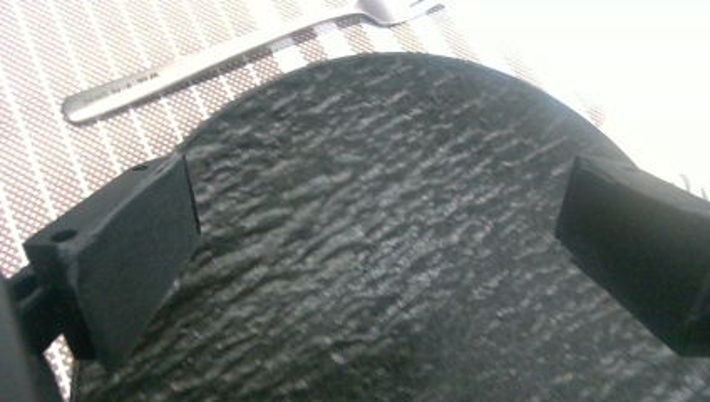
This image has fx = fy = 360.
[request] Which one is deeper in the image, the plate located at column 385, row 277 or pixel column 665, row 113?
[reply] Pixel column 665, row 113.
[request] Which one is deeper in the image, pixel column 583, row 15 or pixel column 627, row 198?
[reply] Pixel column 583, row 15.
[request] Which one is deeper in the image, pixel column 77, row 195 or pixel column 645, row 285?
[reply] Pixel column 77, row 195.
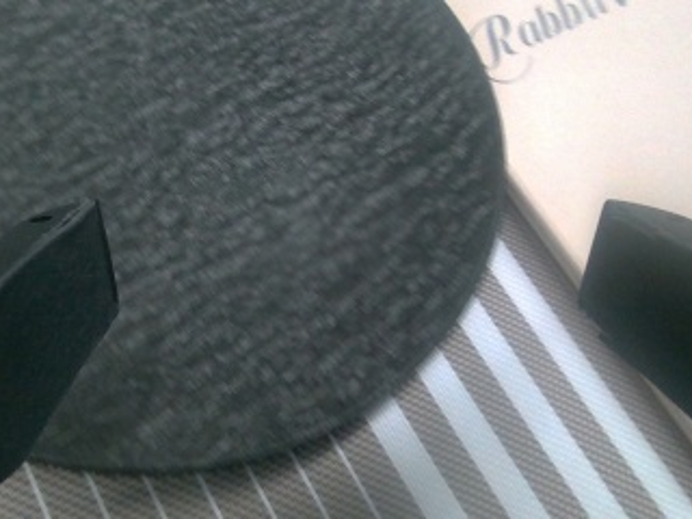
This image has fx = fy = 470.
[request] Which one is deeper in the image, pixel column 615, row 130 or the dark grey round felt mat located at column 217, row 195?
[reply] Pixel column 615, row 130.
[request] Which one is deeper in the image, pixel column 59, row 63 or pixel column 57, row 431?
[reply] Pixel column 59, row 63.
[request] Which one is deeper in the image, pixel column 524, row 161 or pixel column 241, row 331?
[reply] Pixel column 524, row 161.
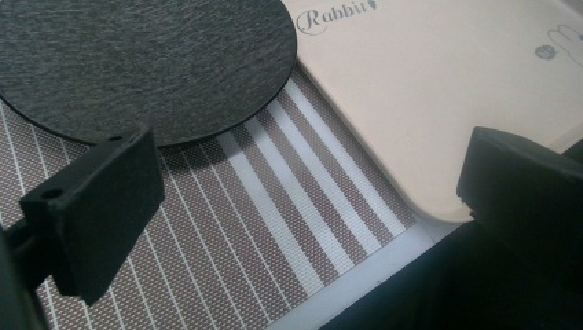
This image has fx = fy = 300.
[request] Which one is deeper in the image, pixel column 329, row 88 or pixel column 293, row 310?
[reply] Pixel column 329, row 88.
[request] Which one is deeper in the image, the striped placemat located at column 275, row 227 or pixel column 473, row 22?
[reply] Pixel column 473, row 22.
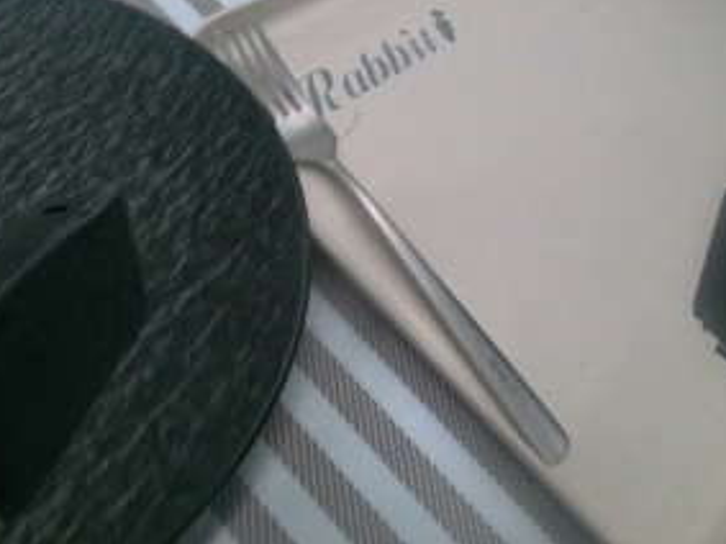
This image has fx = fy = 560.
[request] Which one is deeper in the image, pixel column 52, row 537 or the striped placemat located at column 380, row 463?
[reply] The striped placemat located at column 380, row 463.
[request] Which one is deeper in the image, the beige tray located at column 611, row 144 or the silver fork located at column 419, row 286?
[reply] The beige tray.
